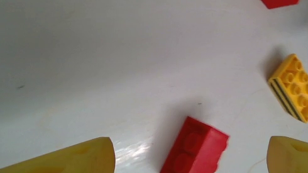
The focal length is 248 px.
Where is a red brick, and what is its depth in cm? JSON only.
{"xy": [195, 166], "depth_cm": 16.0}
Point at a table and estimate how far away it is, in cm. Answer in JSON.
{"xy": [79, 1], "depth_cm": 15.2}
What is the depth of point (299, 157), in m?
0.072
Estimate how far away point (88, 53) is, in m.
0.155
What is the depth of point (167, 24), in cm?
18.2
